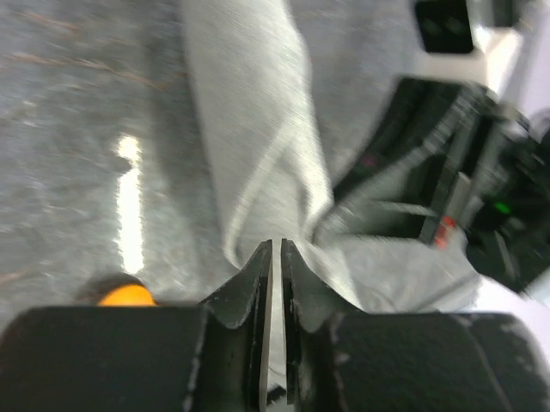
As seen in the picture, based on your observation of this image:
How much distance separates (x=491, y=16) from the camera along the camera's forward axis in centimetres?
18.8

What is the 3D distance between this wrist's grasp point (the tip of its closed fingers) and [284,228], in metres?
0.045

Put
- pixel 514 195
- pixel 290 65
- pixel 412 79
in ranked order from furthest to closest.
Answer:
pixel 514 195
pixel 412 79
pixel 290 65

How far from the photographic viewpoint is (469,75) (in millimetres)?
209

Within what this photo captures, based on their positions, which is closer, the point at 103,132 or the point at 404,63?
the point at 103,132

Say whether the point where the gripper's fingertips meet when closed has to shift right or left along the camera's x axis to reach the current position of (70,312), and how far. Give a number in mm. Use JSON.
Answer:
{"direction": "left", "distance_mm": 20}

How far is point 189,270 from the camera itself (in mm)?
252

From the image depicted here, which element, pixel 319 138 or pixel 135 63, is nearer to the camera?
pixel 135 63

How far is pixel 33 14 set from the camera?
0.158 metres

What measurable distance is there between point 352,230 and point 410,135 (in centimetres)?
6.9

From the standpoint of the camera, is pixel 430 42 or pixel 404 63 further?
pixel 404 63

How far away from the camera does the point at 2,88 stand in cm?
15.8

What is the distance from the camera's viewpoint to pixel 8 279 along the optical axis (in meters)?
0.180

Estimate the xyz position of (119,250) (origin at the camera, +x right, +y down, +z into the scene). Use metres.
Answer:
(-0.103, 0.027, 0.214)

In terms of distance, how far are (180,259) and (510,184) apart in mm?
249

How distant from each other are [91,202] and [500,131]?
242mm

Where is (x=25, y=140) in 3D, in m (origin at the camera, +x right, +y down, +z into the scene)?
(-0.129, -0.034, 0.169)

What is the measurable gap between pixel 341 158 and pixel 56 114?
236 millimetres

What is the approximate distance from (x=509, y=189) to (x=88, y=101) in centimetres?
28.6

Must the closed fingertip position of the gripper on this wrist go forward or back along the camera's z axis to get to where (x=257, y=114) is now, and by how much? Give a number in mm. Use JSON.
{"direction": "forward", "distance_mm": 18}

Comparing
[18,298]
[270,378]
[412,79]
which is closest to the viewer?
[18,298]

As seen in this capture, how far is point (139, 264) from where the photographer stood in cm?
22.6

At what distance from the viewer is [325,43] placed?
0.913 feet

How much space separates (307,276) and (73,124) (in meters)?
0.157

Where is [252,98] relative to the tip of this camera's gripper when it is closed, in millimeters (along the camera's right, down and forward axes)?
(-12, -73, 17)

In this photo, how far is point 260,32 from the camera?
0.158 m

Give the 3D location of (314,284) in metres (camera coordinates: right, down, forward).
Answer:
(0.010, 0.022, 0.097)
